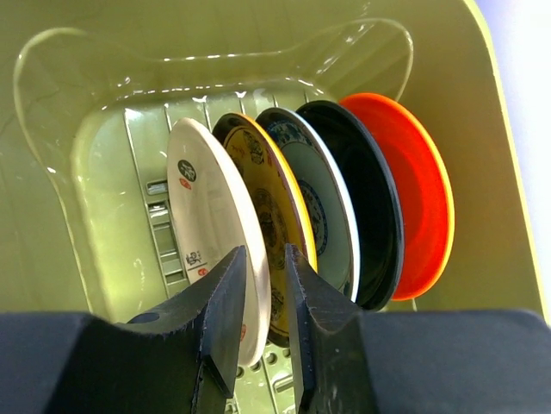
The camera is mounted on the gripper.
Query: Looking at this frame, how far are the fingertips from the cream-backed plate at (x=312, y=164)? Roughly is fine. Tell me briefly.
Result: Around 6 cm to the cream-backed plate at (x=312, y=164).
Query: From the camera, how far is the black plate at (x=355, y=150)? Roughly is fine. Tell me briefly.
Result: About 19 cm.
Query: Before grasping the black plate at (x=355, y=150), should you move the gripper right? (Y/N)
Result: Y
